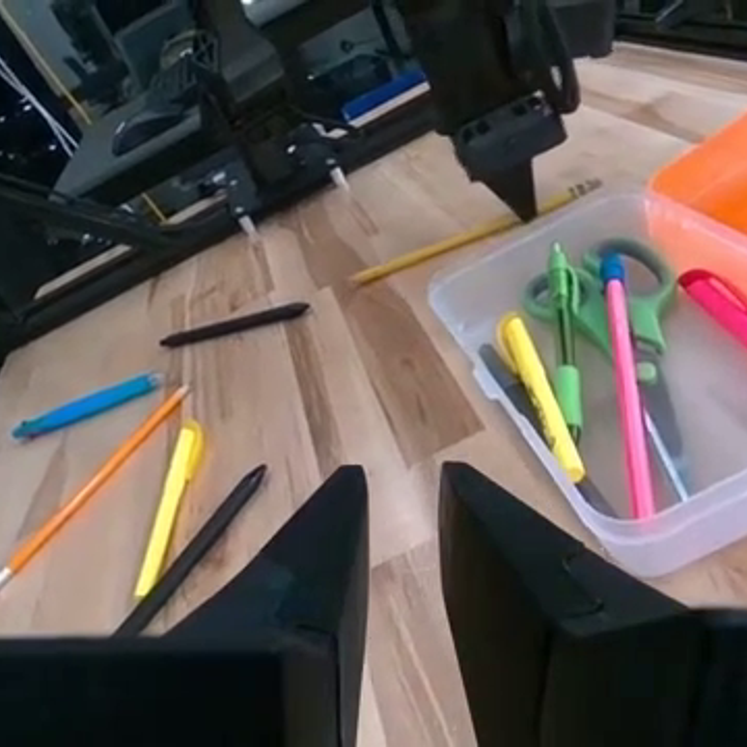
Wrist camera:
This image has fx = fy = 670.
fingertips to the yellow marker at pixel 540,395 (cm): 21.6
end effector to the pink pen at pixel 627,384 axial (cm): 17.4
the pink pen at pixel 627,384 horizontal side vs hand: right
